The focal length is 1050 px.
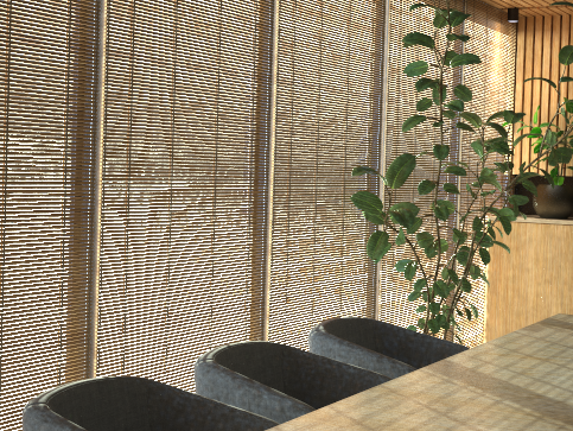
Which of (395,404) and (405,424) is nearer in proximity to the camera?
(405,424)

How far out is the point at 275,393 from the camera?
3716 millimetres

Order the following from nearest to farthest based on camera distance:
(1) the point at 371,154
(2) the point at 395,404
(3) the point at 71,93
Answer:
(2) the point at 395,404, (3) the point at 71,93, (1) the point at 371,154

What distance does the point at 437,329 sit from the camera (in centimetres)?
715

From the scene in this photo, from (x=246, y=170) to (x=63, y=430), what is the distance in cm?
272

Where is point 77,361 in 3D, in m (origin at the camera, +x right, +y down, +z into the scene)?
(-0.89, 0.62, 4.49)

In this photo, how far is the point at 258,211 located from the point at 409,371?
174 cm

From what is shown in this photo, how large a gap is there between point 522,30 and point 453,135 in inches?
71.2

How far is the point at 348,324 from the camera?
197 inches

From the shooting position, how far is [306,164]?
6.16 meters

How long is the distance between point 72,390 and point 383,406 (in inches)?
38.3

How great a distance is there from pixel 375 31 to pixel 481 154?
1.72m

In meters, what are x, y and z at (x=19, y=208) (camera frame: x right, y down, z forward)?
(-1.05, -0.03, 4.14)

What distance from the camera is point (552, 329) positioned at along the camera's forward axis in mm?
4939

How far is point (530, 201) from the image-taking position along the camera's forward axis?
966 cm

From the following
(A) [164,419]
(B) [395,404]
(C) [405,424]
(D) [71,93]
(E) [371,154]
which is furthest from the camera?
(E) [371,154]

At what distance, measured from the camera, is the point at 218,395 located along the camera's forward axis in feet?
12.6

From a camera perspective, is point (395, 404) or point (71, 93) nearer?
point (395, 404)

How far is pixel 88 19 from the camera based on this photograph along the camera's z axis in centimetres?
442

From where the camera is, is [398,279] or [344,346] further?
[398,279]

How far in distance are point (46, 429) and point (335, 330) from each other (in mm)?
2035

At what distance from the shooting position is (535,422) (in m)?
3.10

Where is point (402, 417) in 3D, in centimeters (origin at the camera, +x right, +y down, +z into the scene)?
(34, 59, 311)
